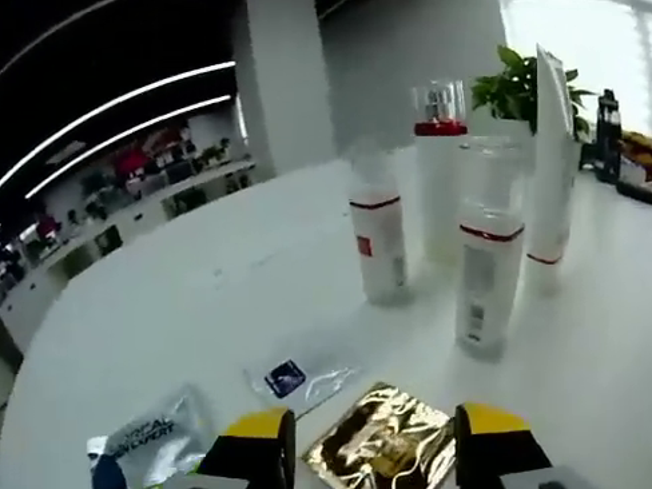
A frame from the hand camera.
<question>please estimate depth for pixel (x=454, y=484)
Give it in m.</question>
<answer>0.079 metres</answer>
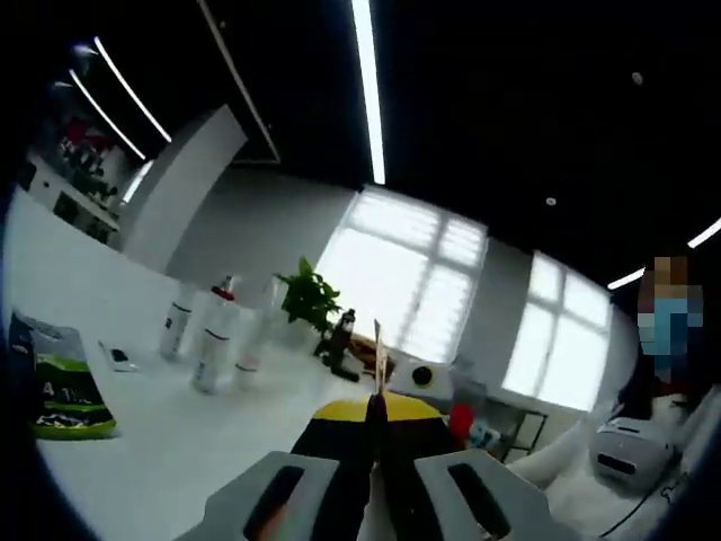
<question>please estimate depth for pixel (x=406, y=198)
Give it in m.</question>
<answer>2.731 metres</answer>
